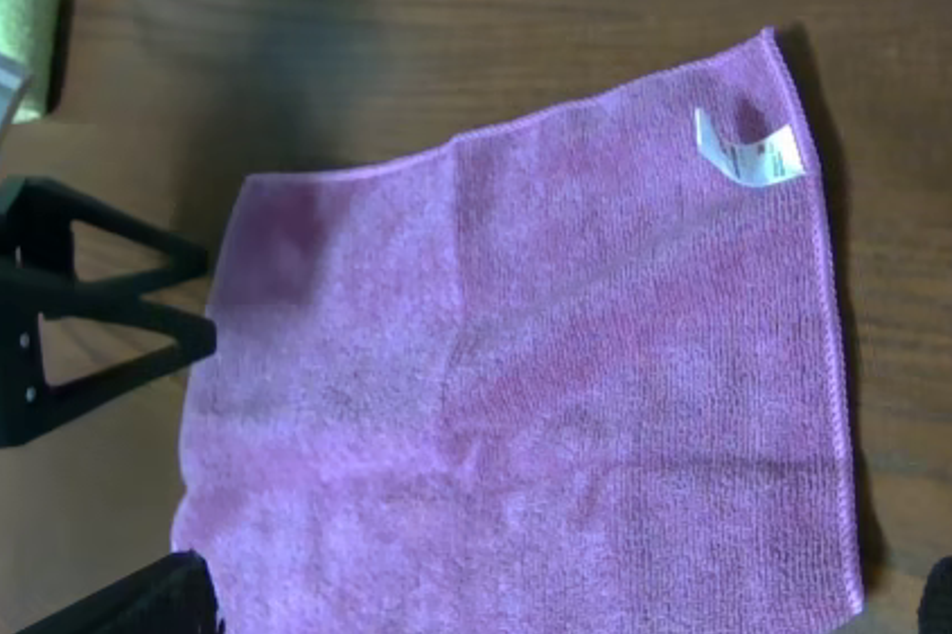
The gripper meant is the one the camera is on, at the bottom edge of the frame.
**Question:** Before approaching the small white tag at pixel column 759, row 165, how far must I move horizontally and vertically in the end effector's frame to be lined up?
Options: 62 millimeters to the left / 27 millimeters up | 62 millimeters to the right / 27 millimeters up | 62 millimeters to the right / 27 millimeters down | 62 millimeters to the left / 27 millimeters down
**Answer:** 62 millimeters to the right / 27 millimeters up

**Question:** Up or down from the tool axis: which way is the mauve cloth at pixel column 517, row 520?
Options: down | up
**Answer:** down

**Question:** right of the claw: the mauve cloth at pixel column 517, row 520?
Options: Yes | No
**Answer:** No

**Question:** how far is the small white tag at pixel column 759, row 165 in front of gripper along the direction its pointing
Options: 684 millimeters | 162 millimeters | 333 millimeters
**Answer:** 162 millimeters

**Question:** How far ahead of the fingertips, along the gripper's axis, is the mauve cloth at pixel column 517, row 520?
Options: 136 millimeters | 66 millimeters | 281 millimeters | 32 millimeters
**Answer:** 136 millimeters

